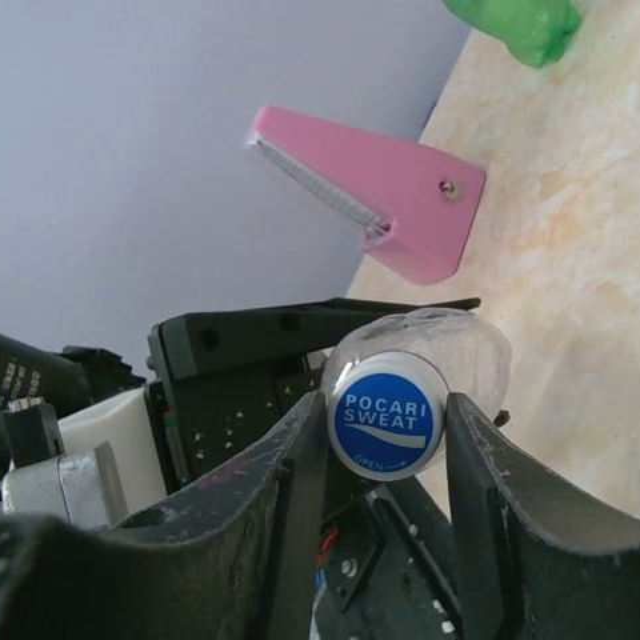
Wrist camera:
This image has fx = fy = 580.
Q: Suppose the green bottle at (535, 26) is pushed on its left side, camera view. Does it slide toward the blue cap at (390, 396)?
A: no
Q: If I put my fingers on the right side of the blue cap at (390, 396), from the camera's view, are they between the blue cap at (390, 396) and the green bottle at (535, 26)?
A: yes
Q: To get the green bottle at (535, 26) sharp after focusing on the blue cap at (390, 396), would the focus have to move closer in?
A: no
